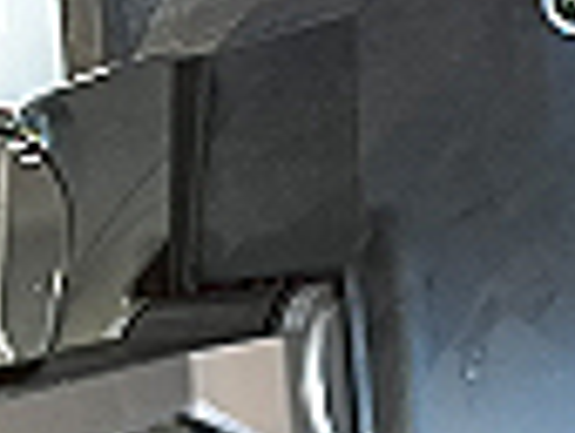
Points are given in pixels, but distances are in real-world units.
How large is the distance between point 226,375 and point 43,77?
74.4 cm

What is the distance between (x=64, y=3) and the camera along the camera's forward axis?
104.9 centimetres

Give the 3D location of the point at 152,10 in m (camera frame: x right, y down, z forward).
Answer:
(-0.209, -0.322, 0.952)

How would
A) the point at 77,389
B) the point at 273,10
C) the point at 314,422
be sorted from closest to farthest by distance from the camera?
1. the point at 77,389
2. the point at 314,422
3. the point at 273,10

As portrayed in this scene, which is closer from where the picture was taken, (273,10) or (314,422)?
(314,422)

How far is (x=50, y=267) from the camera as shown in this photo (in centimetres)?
61.1

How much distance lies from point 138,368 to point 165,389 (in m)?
0.021

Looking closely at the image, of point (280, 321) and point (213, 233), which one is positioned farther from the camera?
point (213, 233)

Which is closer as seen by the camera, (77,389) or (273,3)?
(77,389)

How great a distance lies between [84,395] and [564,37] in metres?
0.377

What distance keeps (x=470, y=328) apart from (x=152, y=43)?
72.4 centimetres

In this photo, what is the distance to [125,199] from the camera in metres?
0.579

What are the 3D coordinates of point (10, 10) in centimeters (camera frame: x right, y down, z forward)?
(-39.8, -29.7, 89.0)

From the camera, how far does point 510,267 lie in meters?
0.398

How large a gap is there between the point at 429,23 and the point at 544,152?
0.139 metres

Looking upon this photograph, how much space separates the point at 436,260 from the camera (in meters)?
0.423

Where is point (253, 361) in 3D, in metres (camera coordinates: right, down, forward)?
(-0.019, 0.082, 0.333)

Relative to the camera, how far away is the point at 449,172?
1.412 ft

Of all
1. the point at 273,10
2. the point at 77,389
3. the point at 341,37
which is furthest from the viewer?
the point at 273,10

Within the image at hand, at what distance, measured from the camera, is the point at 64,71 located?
1.030 meters

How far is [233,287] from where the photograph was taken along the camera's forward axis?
52.9 centimetres

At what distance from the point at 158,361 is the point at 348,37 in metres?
0.366

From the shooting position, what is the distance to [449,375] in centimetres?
40.5
